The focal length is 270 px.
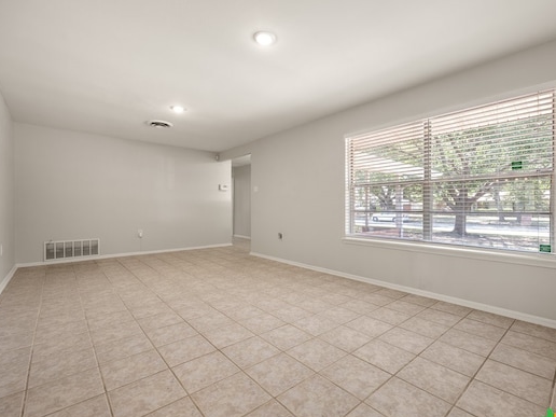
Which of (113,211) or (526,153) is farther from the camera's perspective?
(113,211)

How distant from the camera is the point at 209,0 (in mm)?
1993

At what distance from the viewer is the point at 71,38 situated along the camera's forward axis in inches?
97.9

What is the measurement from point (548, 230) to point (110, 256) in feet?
22.4

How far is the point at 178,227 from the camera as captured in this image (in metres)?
6.67

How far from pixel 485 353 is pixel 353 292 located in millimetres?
1522

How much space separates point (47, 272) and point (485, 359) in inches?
229

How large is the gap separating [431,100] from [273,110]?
6.98ft

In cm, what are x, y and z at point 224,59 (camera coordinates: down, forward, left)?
(-146, 275, 51)

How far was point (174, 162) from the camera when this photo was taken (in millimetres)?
6620

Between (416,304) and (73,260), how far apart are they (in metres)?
5.94

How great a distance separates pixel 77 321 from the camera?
2.64 meters

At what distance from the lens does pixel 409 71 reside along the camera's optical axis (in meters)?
2.84

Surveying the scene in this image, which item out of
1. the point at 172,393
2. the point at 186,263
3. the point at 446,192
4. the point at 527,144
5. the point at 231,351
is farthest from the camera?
the point at 186,263

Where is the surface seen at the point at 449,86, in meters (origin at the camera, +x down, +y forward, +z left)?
(-1.33, 2.90, -1.89)

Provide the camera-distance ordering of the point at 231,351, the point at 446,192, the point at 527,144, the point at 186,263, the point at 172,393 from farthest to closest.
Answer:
the point at 186,263
the point at 446,192
the point at 527,144
the point at 231,351
the point at 172,393

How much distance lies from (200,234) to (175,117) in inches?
127

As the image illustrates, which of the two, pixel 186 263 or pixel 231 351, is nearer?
pixel 231 351

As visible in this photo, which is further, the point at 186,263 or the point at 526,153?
the point at 186,263

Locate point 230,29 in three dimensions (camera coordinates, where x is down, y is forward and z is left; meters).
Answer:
(-1.46, 2.29, 0.38)

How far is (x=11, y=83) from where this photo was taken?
11.3ft

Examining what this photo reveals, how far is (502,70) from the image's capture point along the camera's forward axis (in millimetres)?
2534

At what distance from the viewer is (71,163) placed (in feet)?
17.9
